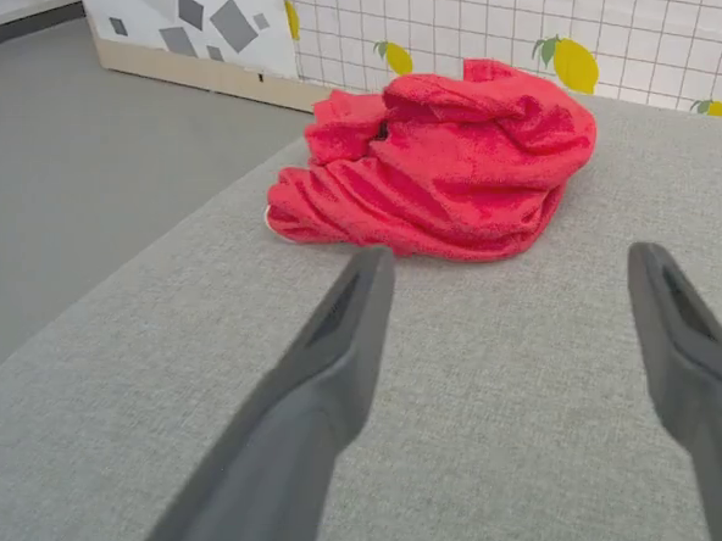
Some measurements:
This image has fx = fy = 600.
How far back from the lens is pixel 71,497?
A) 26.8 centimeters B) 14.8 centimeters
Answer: A) 26.8 centimeters
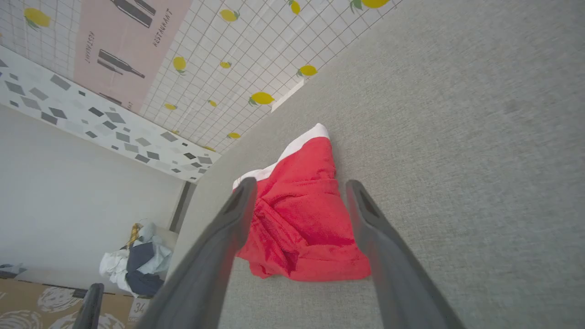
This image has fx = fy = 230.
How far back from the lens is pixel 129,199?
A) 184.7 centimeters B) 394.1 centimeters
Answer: A) 184.7 centimeters
